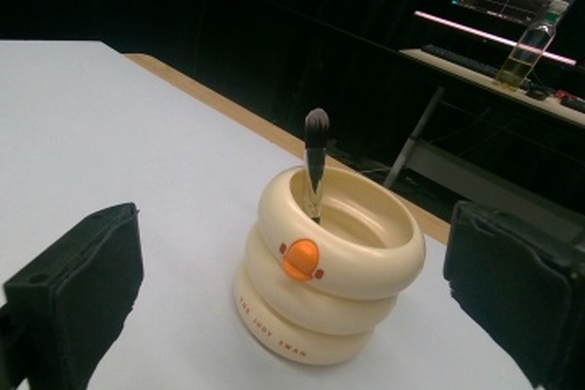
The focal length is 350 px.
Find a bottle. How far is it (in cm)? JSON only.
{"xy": [540, 34], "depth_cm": 101.0}
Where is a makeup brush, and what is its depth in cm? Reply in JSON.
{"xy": [317, 124], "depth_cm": 21.7}
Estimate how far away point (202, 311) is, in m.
0.240
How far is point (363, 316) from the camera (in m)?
0.200
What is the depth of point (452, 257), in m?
0.088
